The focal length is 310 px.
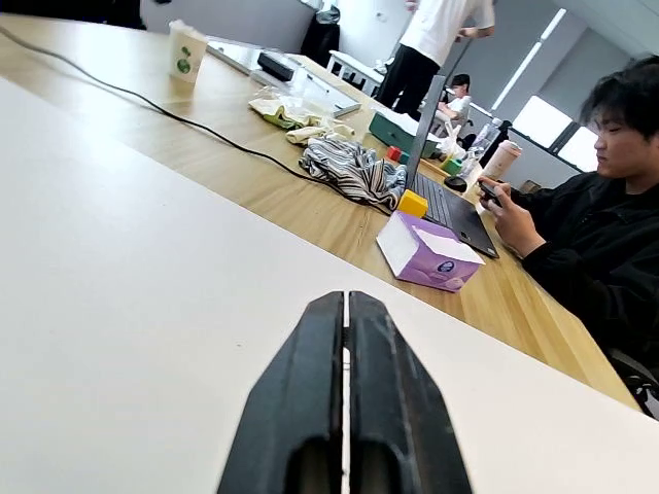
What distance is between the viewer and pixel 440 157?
126.8cm

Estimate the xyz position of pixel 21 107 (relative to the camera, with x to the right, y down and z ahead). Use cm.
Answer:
(-33.4, -17.2, 32.1)

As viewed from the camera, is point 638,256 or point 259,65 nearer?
point 638,256

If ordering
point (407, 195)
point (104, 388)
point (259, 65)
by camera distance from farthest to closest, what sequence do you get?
point (259, 65)
point (407, 195)
point (104, 388)

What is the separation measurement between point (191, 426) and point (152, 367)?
1.83 inches

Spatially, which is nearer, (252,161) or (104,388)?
(104,388)

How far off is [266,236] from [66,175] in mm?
187

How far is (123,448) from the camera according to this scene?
0.163m

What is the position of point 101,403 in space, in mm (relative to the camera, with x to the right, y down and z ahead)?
(-133, 74, 174)

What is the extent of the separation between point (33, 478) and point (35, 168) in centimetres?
26.4

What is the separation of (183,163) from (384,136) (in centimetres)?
74.3

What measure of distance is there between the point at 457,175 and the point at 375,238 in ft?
2.694

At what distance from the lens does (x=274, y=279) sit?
312 mm

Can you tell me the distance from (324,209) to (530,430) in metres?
0.392

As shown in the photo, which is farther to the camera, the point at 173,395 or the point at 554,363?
the point at 554,363

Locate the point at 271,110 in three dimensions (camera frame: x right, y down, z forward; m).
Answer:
(-0.150, -0.354, 0.688)

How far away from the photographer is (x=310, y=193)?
20.66 inches

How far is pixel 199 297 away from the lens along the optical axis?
257 mm

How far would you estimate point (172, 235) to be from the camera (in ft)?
0.961

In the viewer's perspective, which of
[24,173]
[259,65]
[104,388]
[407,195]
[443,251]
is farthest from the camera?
[259,65]

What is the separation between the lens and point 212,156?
0.461 m

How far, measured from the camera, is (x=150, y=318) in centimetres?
22.5

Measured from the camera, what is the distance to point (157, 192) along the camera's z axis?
0.324m
